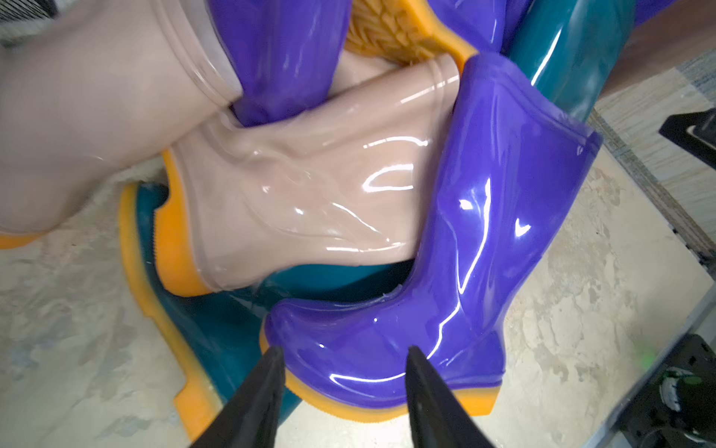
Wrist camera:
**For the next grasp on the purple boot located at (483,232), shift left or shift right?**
Should be right.

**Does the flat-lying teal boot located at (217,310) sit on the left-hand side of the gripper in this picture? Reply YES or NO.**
YES

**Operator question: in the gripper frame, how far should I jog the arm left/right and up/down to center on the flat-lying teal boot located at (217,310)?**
The gripper should go 11.4 cm left and 8.1 cm down.

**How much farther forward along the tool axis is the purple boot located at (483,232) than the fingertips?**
Estimated 11.6 cm.

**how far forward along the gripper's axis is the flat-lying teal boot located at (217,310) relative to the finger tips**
Approx. 10.1 cm.

